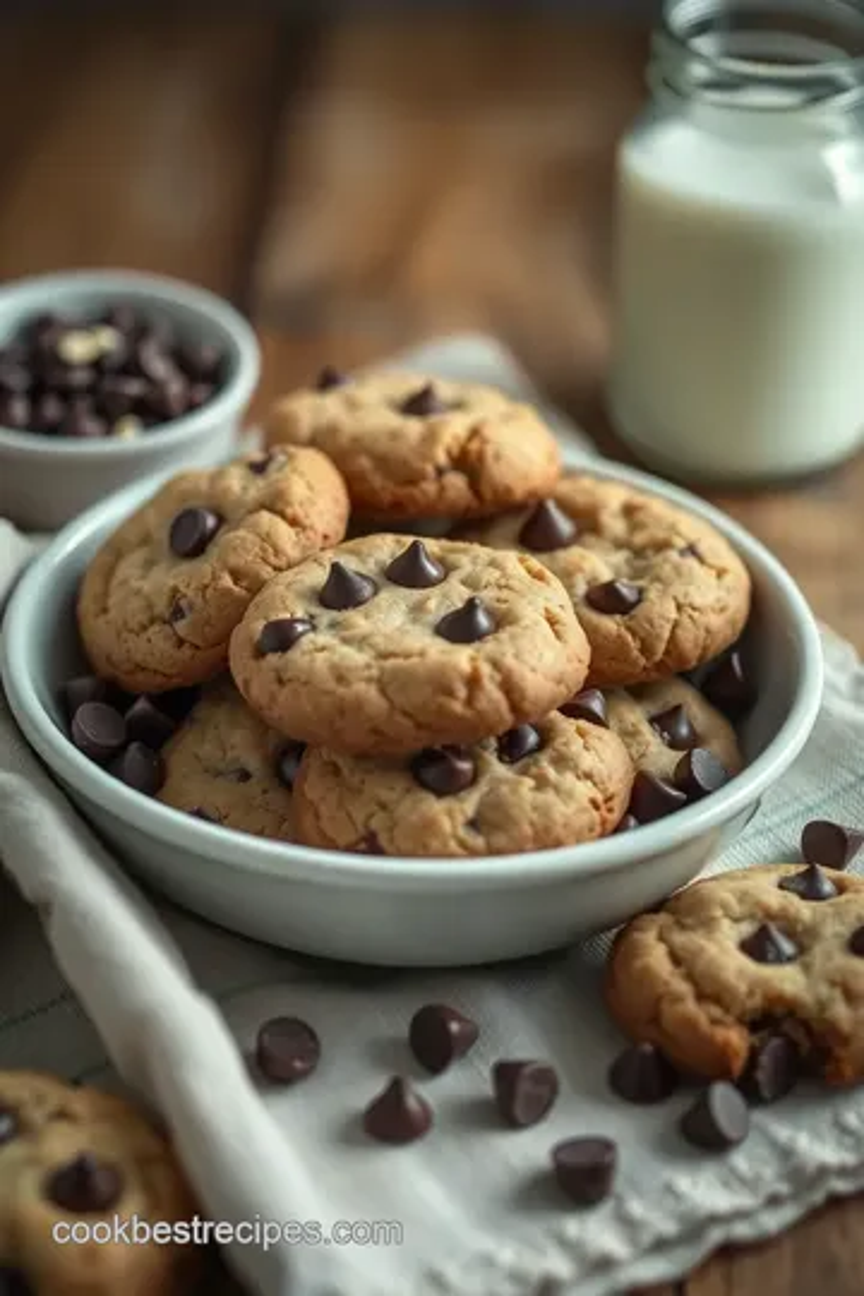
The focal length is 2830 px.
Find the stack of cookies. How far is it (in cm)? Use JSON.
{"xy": [414, 634], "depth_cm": 52.8}
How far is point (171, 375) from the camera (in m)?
0.70
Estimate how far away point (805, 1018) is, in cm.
50.8
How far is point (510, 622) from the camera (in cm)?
53.0
